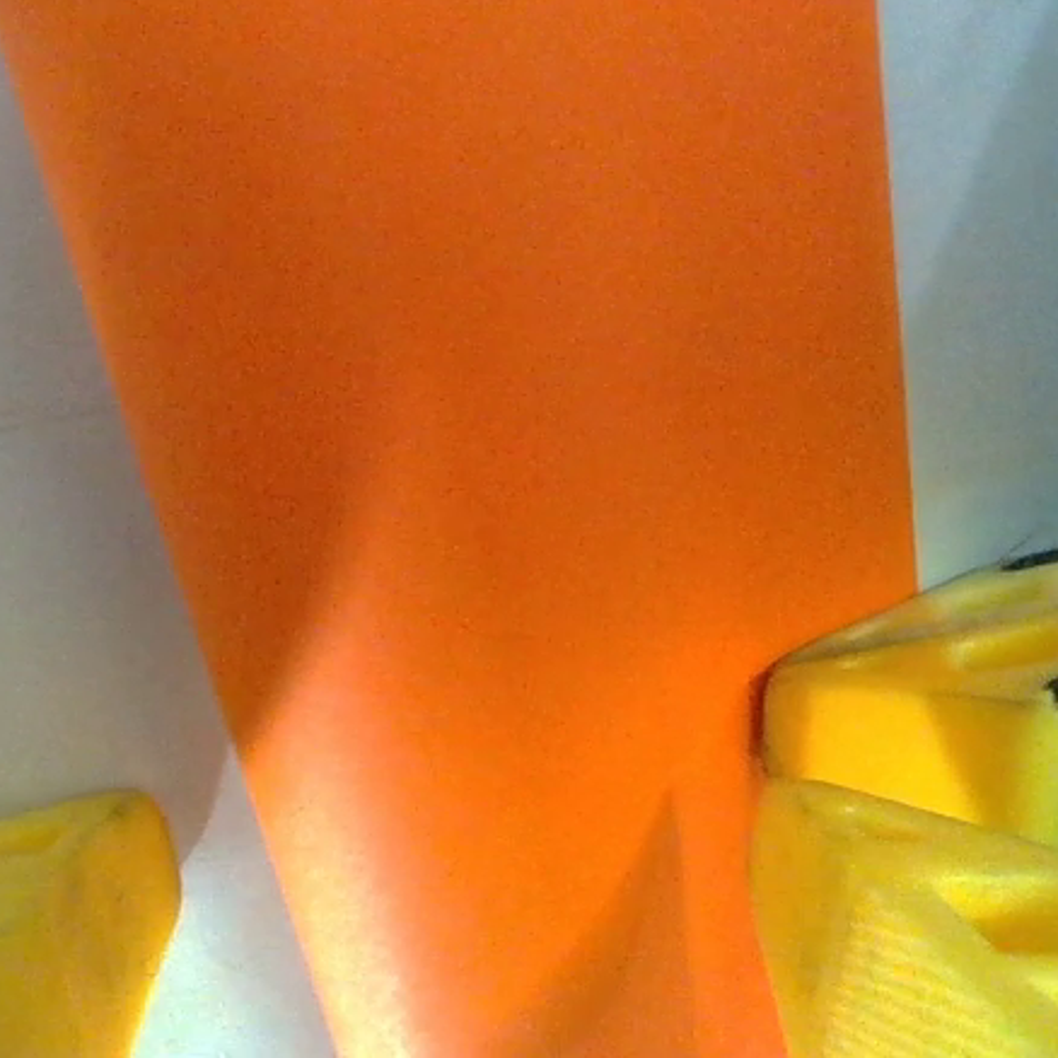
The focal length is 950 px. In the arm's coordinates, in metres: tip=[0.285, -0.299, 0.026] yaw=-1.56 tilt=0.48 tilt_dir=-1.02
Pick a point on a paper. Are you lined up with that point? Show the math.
Paper: at (481, 455)
Spot straight below the gripper: (409, 783)
Offset right in the image ≈ 0.008 m
Offset up in the image ≈ 0.036 m
Image right, in the arm's axes = (cos(yaw), sin(yaw)) = (cos(-1.56), sin(-1.56)) = (0.011, -1.000)
Image up, in the arm's axes = (-sin(yaw), cos(yaw)) = (1.000, 0.011)
Move = offset right × image right + offset up × image up = 0.008 × (0.011, -1.000) + 0.036 × (1.000, 0.011) = (0.036, -0.008) m
New position = tip + move = (0.285, -0.299) + (0.036, -0.008) = (0.321, -0.307) m
Length of the move = √(0.036² + (-0.008)²) = 0.037 m
Lined up (within 0.02 m)? 0.037 ≥ 0.02, so no
